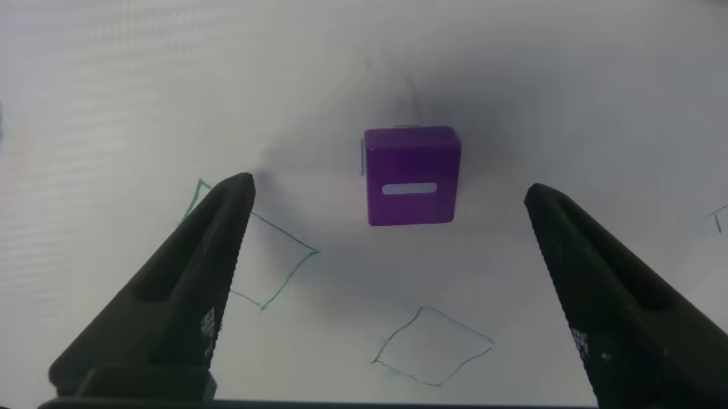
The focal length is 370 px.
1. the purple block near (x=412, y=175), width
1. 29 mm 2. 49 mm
1
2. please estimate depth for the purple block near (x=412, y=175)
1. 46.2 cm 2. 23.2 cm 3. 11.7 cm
3
